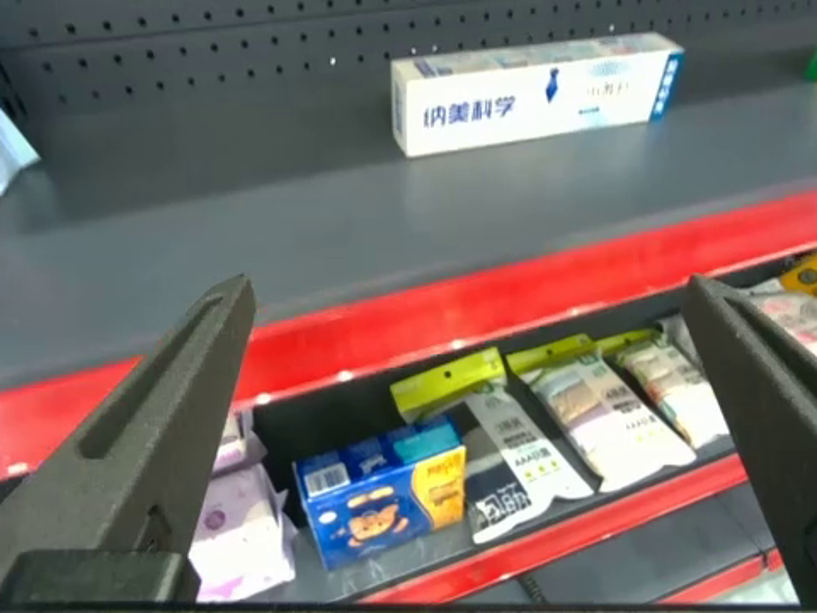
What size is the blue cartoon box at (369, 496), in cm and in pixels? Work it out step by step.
Real size ~ 15.8 cm
Endpoints: (309, 517), (464, 465)
Apparent size = sqrt((464 - 309)**2 + (517 - 465)**2) = 163 px
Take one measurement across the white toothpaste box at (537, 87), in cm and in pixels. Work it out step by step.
Real size ~ 6.3 cm
Endpoints: (533, 46), (543, 134)
Apparent size = sqrt((543 - 533)**2 + (134 - 46)**2) = 89 px
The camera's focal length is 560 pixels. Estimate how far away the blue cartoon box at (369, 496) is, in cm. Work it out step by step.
Distance from the camera = focal length * real size / apparent size = 560 * 15.8 / 163 = 54.3 cm
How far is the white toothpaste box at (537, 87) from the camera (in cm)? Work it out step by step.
Distance from the camera = focal length * real size / apparent size = 560 * 6.3 / 89 = 39.6 cm
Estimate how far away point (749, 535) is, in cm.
104.3
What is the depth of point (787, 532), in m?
0.093
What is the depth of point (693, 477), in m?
0.702
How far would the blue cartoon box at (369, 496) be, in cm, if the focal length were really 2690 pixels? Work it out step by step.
Distance from the camera = focal length * real size / apparent size = 2690 * 15.8 / 163 = 260.7 cm
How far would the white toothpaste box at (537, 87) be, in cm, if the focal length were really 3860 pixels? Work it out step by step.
Distance from the camera = focal length * real size / apparent size = 3860 * 6.3 / 89 = 273.2 cm
